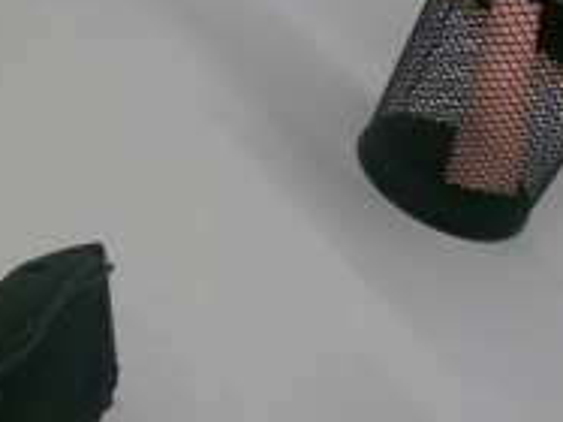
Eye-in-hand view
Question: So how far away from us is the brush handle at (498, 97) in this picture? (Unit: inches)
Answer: Roughly 9.2 inches.

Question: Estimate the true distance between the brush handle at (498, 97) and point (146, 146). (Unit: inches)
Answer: Roughly 5.1 inches.

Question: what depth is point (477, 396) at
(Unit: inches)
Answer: Roughly 7.8 inches.

